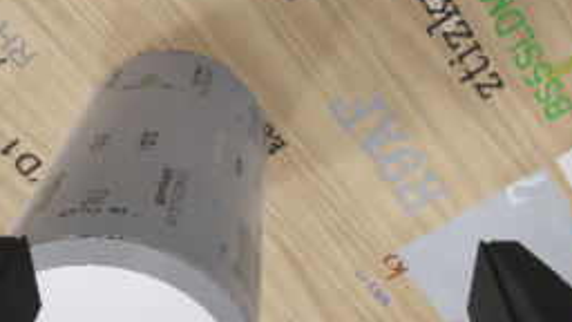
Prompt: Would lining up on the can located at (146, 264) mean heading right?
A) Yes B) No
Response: B

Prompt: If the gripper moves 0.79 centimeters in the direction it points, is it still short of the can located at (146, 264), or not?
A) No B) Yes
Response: B

